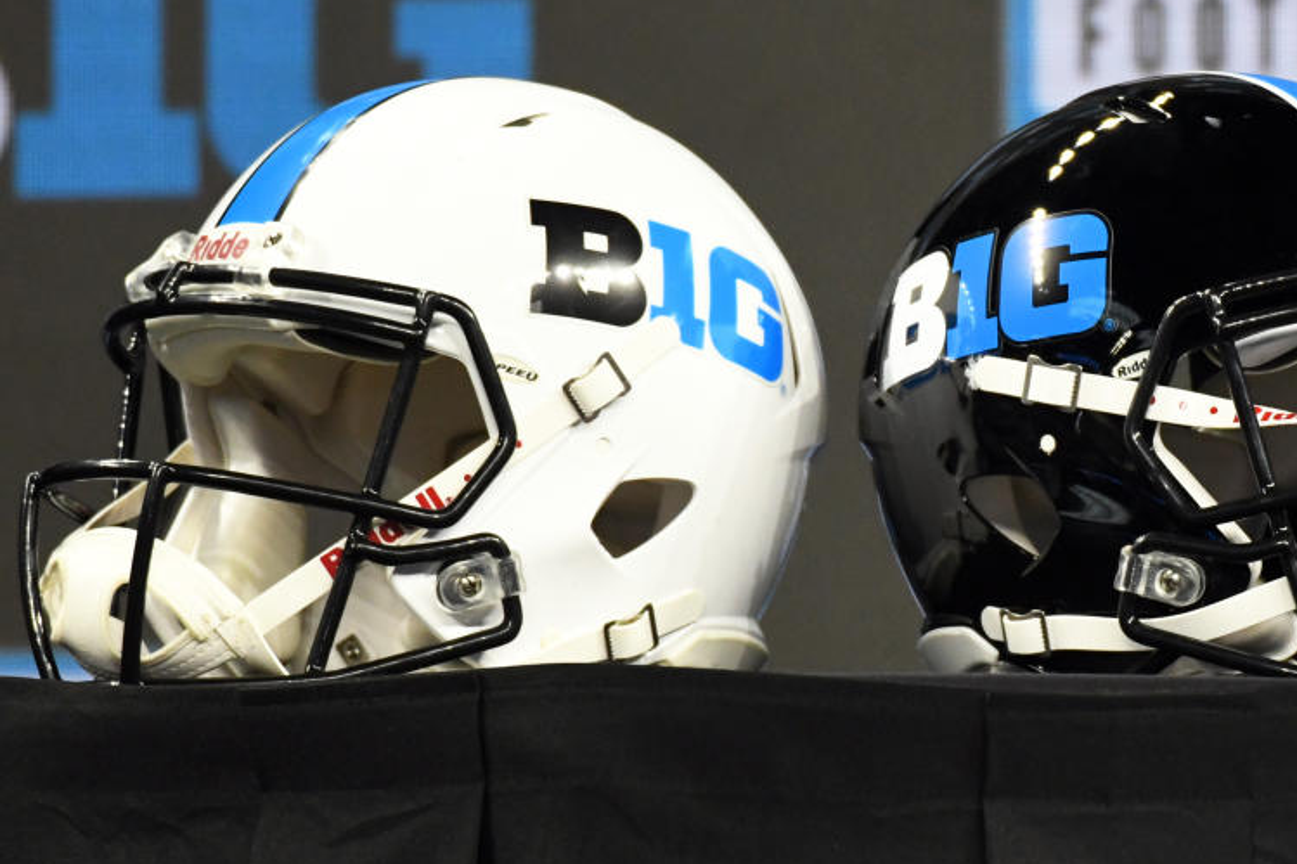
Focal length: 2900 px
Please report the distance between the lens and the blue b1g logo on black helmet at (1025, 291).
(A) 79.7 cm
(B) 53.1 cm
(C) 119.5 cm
(C) 119.5 cm

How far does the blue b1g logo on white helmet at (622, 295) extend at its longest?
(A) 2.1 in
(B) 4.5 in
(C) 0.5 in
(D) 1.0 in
(B) 4.5 in

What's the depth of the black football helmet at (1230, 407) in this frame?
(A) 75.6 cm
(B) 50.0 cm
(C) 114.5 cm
(C) 114.5 cm

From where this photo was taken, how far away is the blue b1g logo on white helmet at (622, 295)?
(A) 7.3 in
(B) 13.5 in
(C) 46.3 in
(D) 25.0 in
(C) 46.3 in

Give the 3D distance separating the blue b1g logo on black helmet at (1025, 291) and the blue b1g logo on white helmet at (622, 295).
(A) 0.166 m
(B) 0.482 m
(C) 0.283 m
(A) 0.166 m

